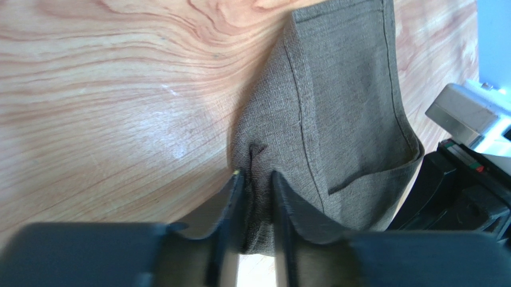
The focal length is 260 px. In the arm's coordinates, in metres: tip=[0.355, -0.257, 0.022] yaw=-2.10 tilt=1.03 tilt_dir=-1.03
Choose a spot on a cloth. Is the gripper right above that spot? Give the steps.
Cloth: at (323, 132)
Spot straight below the gripper: (244, 176)
Error right in the picture: about 0.076 m
Error up in the picture: about 0.029 m
Picture right, in the arm's axes = (cos(yaw), sin(yaw)) = (cos(-2.10), sin(-2.10)) = (-0.505, -0.863)
Picture up, in the arm's axes = (-sin(yaw), cos(yaw)) = (0.863, -0.505)
Move = error right * picture right + error up * picture up = 0.076 * (-0.505, -0.863) + 0.029 * (0.863, -0.505) = (-0.013, -0.080) m
Goal = tip + move = (0.355, -0.257) + (-0.013, -0.080) = (0.342, -0.337) m
Length of the move = sqrt((-0.013)^2 + (-0.080)^2) = 0.081 m
Lined up (within 0.02 m)? 0.081 >= 0.02, so no
